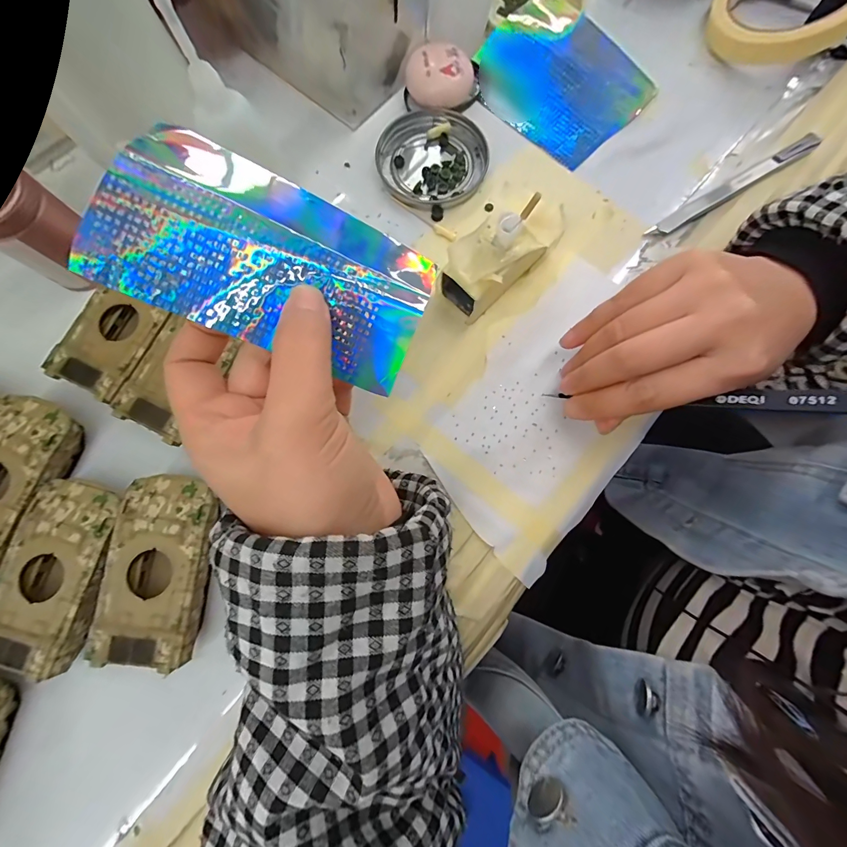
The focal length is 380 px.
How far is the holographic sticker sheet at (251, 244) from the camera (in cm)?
15.1
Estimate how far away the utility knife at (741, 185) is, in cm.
26.4
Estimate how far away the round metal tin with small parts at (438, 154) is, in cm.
27.4
